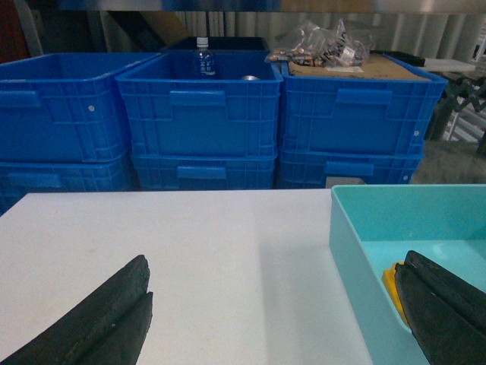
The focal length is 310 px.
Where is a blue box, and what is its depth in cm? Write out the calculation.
Location: (181, 115)
Opposite edges: (125, 103), (278, 104)
Apparent span = √((278 − 125)² + (104 − 103)²) = 153 px
Real span ≈ 29.3 cm
Distance = focal length × real span / apparent span = 310 × 29.3 / 153 = 59.4 cm
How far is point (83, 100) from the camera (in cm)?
54.5
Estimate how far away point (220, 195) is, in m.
0.61
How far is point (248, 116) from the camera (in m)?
0.60
